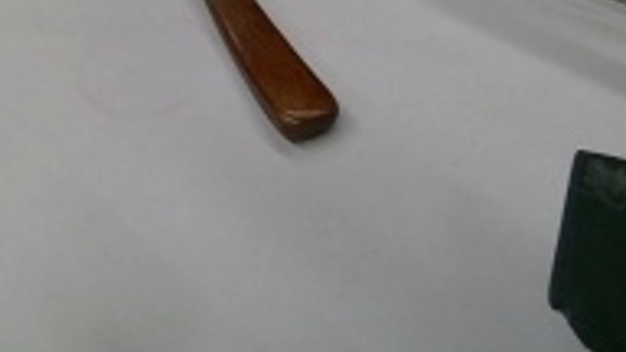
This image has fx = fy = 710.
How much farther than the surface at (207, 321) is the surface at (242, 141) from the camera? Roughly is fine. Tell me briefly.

That's about 3 cm.

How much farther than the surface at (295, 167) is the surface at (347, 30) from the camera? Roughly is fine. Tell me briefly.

That's about 3 cm.

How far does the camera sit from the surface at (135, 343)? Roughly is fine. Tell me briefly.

It's roughly 14 cm from the lens.

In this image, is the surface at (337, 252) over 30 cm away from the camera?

No

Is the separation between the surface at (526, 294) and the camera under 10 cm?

No

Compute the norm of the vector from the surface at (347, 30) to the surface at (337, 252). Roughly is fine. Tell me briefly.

About 7 cm, straight-line.

